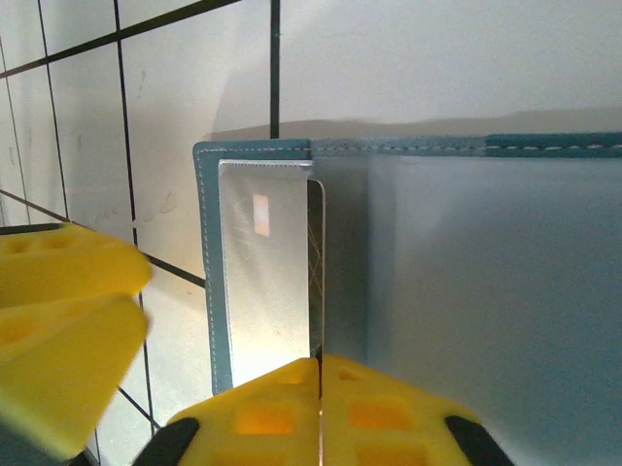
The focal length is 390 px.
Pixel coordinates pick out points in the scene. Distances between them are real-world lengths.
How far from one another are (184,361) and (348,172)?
0.425 feet

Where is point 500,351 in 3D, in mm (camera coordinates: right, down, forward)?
(39, 23, 78)

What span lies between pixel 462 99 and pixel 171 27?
0.114m

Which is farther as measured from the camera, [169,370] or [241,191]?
[169,370]

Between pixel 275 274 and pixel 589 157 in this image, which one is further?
pixel 275 274

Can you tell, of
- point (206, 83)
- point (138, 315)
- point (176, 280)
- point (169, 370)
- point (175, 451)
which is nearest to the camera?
point (175, 451)

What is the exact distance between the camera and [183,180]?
152mm

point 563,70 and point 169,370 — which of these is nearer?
point 563,70

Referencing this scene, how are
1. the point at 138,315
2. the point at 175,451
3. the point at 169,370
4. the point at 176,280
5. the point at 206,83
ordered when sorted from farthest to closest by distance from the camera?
the point at 169,370
the point at 176,280
the point at 206,83
the point at 138,315
the point at 175,451

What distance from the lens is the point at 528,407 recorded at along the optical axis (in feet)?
0.249

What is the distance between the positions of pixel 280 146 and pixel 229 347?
81 millimetres

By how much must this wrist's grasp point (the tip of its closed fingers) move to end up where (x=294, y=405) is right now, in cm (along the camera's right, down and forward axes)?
(-0.5, -0.4, -2.4)

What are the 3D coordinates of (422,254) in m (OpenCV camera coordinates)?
(0.025, 0.004, 0.086)

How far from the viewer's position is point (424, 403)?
6.7 cm

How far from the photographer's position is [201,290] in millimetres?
157

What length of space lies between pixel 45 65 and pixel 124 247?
181mm

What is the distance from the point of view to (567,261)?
67 mm

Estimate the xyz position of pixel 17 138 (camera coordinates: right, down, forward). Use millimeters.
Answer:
(-234, -79, 303)

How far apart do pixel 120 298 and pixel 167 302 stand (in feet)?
0.248

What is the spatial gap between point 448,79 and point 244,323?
101 mm

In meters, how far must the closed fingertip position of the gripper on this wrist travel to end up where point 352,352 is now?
0.016

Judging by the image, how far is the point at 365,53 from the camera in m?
0.090

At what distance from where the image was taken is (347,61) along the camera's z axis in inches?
3.70

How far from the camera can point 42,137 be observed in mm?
261

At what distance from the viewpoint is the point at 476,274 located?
78 millimetres

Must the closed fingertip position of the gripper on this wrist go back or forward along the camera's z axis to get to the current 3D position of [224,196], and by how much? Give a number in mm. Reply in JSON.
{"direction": "forward", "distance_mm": 40}

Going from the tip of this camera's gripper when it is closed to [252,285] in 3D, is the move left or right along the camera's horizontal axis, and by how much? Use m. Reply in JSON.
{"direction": "left", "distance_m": 0.022}
